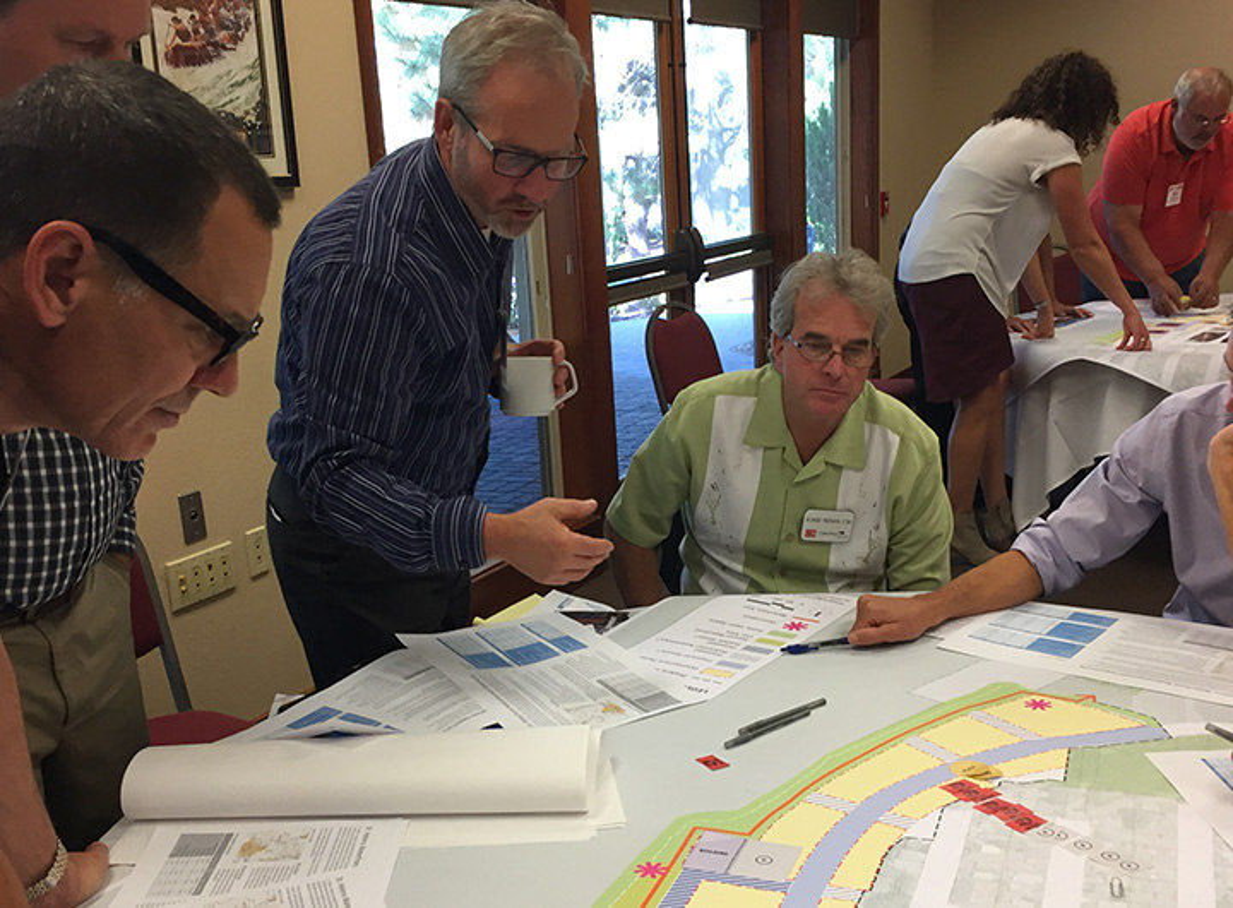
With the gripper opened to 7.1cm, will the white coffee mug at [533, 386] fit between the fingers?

No

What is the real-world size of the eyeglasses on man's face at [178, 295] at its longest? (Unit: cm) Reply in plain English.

The maximum extent of the eyeglasses on man's face at [178, 295] is roughly 15.6cm.

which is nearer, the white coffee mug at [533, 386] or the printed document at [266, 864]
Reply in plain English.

Checking the white coffee mug at [533, 386] against the printed document at [266, 864], the one with less depth is the printed document.

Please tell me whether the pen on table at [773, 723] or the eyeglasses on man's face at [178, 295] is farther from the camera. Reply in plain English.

Ranking the pen on table at [773, 723] and the eyeglasses on man's face at [178, 295] by depth, the farther comes out as the pen on table.

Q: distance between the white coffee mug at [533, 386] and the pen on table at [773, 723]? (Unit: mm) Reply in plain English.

The Euclidean distance from the white coffee mug at [533, 386] to the pen on table at [773, 723] measures 607mm.

